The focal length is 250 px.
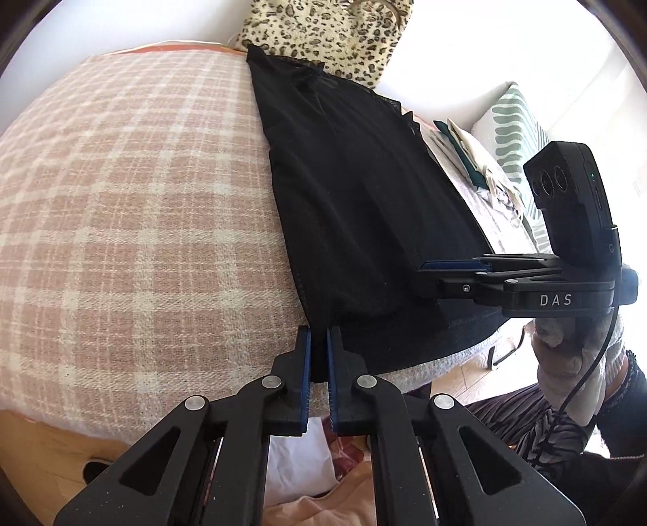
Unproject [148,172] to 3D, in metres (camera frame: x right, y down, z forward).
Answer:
(-0.122, -0.069, 0.136)

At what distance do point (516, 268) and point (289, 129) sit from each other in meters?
0.222

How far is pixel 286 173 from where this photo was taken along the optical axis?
6.83 inches

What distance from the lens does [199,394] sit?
9.3 cm

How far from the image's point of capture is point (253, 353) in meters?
0.114

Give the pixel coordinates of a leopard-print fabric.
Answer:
(327, 36)

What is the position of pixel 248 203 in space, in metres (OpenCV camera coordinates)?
(-0.048, -0.044, 0.157)

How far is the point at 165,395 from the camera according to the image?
8.5cm

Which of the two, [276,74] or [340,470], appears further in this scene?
[340,470]

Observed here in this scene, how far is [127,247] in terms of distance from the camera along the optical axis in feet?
0.359

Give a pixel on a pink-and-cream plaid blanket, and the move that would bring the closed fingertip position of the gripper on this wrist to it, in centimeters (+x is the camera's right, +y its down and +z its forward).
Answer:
(134, 211), offset (-11.5, -7.1, -1.1)

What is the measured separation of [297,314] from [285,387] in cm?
6.5

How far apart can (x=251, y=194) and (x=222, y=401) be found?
136 mm

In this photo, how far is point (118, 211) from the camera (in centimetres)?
11.5

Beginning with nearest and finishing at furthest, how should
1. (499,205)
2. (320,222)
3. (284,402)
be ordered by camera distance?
(284,402)
(320,222)
(499,205)

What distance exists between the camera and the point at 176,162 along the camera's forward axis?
0.150 metres

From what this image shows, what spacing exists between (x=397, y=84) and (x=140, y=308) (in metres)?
0.820

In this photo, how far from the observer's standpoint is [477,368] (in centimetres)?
73.2

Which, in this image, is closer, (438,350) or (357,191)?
(438,350)

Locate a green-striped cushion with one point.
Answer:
(514, 134)

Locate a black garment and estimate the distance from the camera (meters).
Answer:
[356,211], 0.189 meters
